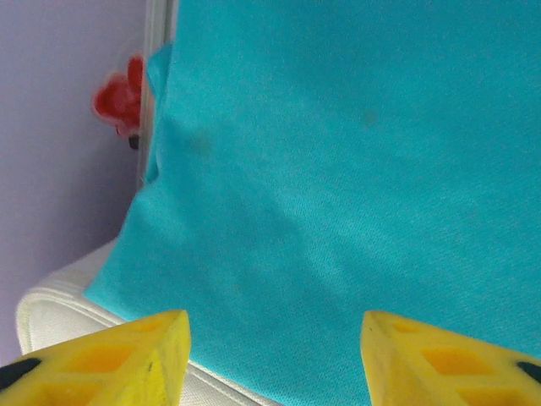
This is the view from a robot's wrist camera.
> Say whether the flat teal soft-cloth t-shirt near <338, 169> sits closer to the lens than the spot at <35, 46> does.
Yes
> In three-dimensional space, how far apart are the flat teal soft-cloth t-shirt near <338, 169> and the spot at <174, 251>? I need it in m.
0.102
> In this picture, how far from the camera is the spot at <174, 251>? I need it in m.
0.190
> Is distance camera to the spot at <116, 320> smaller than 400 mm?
Yes
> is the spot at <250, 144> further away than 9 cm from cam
Yes
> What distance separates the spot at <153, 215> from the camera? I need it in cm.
19.3
